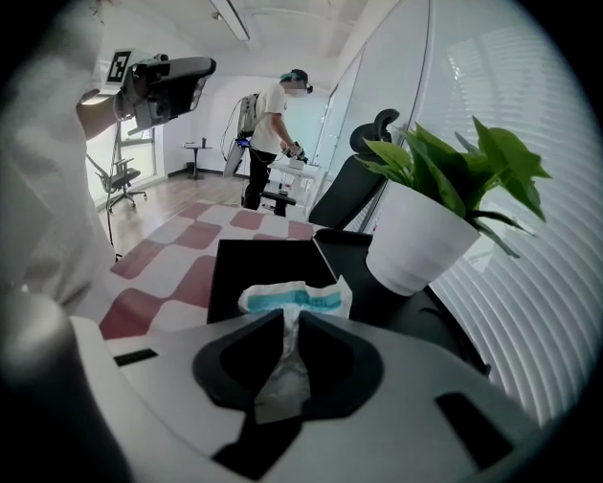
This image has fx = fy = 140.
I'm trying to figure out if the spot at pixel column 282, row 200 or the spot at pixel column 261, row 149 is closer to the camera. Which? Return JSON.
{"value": "spot at pixel column 282, row 200"}
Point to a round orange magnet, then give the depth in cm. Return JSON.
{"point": null, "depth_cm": null}
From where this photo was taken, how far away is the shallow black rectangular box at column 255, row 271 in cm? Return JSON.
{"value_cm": 18.6}
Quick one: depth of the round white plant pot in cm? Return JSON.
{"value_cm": 10.1}
